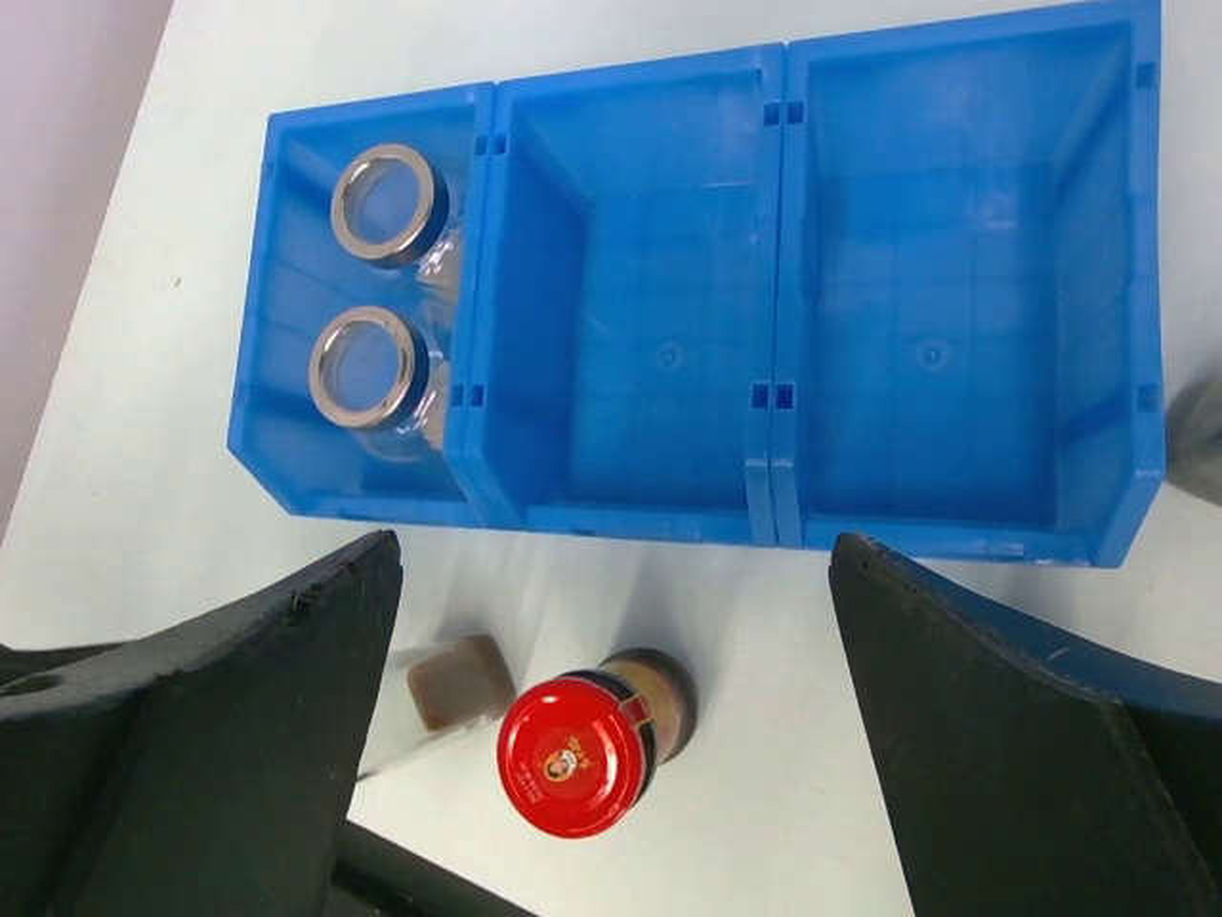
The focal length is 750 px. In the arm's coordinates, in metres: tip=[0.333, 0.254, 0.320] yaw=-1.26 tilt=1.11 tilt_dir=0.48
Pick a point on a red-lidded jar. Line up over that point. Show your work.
Red-lidded jar: at (587, 736)
Where the gripper would land: (786, 587)
Error right in the image: about -0.071 m
Error up in the image: about -0.063 m
Image right, in the arm's axes = (cos(yaw), sin(yaw)) = (cos(-1.26), sin(-1.26)) = (0.306, -0.952)
Image up, in the arm's axes = (-sin(yaw), cos(yaw)) = (0.952, 0.306)
Move = error right * image right + error up * image up = -0.071 * (0.306, -0.952) + (-0.063) * (0.952, 0.306) = (-0.082, 0.048) m
New position = tip + move = (0.333, 0.254) + (-0.082, 0.048) = (0.251, 0.302) m
Length of the move = sqrt((-0.082)^2 + 0.048^2) = 0.095 m
Lined up before moving (within 0.02 m)? 0.095 >= 0.02, so no
